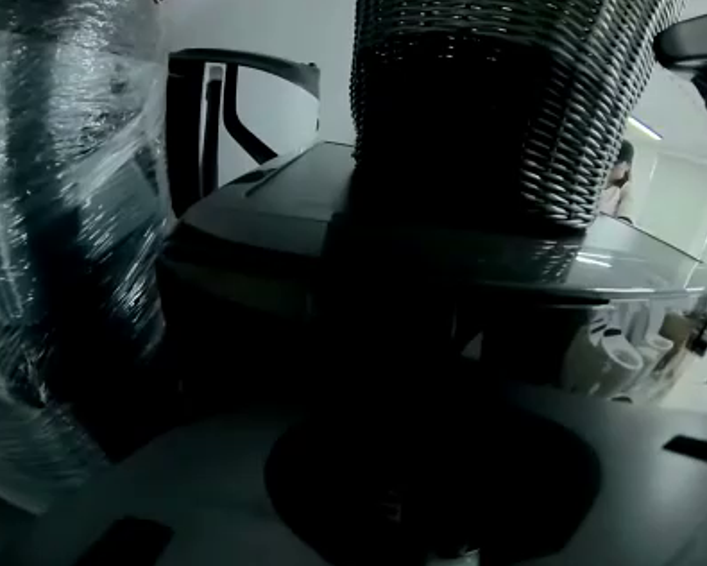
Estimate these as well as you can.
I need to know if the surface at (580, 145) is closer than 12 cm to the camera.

No

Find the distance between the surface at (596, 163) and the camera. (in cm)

From the lens, the surface at (596, 163) is about 16.7 cm away.

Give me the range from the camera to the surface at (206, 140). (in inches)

From the viewpoint of this photo, the surface at (206, 140) is 31.9 in away.

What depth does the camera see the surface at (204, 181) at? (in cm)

In this image, the depth of the surface at (204, 181) is roughly 88.2 cm.

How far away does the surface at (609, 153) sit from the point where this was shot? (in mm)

Looking through the camera, the surface at (609, 153) is about 165 mm away.

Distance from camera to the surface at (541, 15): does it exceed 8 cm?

Yes

